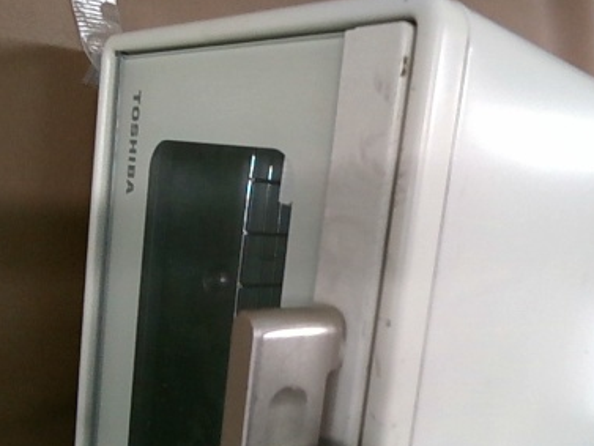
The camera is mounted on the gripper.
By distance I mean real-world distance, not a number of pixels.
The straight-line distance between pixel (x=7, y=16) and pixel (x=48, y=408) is 18.2 centimetres.
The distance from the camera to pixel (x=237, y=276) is 19.9 centimetres.
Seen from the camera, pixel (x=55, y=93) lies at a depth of 29.7 centimetres.
